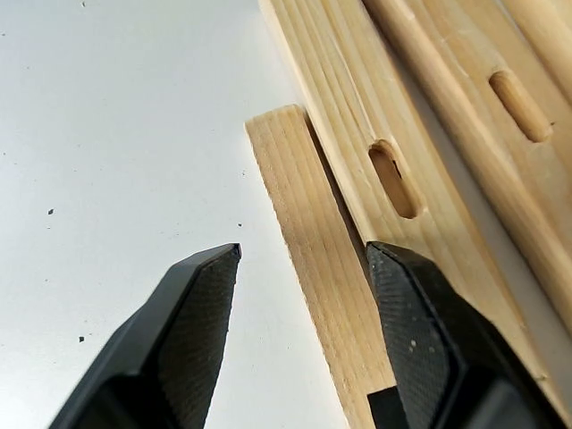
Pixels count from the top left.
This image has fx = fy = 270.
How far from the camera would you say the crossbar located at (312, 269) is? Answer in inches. That's 4.3 inches.
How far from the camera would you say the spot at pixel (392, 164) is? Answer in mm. It's about 109 millimeters away.
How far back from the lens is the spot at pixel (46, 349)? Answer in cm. 11.5 centimeters, roughly.
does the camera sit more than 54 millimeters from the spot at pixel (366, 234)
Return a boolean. true
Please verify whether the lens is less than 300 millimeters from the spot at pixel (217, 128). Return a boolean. true
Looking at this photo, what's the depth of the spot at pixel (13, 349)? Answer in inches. About 4.5 inches from the camera.
